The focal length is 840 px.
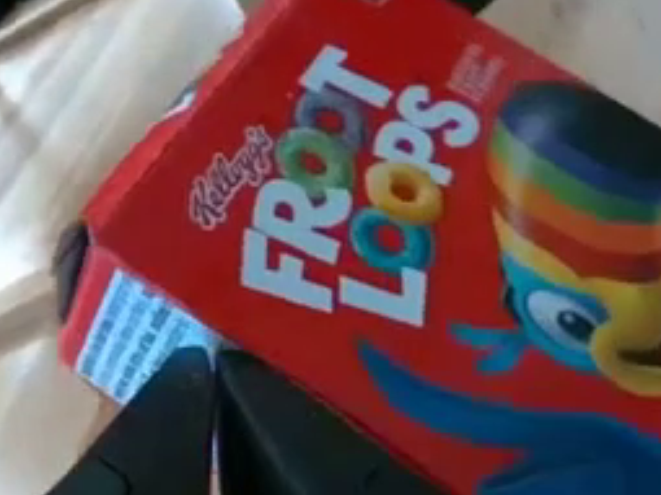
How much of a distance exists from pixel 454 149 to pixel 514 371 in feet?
0.11

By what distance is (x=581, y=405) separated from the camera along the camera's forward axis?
10.9cm

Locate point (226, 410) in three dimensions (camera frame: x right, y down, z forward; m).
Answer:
(-0.011, 0.018, 0.090)

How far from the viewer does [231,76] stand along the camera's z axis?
0.383ft

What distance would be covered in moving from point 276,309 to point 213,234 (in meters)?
0.01

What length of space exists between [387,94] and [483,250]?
0.086 feet

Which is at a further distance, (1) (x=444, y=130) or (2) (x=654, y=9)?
(2) (x=654, y=9)

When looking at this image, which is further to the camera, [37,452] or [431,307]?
[37,452]

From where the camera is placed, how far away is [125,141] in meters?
0.40

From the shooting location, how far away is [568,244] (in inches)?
4.73

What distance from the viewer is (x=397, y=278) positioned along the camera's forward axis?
4.33 inches

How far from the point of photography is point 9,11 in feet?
2.23

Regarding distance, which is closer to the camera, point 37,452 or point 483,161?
point 483,161

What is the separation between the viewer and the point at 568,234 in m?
0.12

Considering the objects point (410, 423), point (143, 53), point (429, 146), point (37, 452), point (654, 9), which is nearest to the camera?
point (410, 423)

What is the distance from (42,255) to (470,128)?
0.872 ft

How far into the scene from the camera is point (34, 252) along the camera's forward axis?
353 millimetres

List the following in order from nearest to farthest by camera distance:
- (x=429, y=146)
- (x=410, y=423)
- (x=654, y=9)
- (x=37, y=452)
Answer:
(x=410, y=423)
(x=429, y=146)
(x=37, y=452)
(x=654, y=9)

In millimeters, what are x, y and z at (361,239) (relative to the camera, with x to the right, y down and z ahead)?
(3, -1, 111)

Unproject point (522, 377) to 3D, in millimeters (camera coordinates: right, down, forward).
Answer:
(22, 16, 109)

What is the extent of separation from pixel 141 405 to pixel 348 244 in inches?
1.49

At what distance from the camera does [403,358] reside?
105 millimetres
